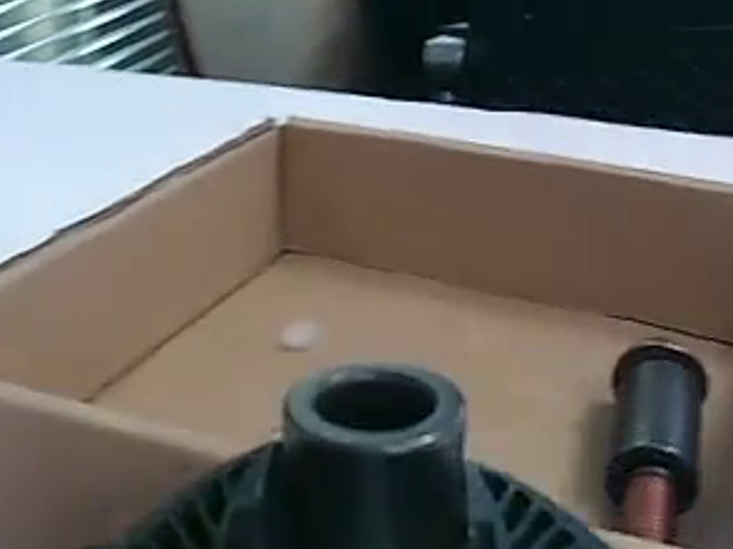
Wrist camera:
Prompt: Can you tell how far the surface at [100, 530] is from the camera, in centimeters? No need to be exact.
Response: 20 cm

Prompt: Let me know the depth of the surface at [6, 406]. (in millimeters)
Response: 194 mm

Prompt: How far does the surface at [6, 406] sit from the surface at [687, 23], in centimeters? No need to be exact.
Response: 56 cm

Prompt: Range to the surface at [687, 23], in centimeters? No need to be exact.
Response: 67 cm

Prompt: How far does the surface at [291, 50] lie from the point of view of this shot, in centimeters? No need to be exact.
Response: 127 cm

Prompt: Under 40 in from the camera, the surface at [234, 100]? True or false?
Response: true

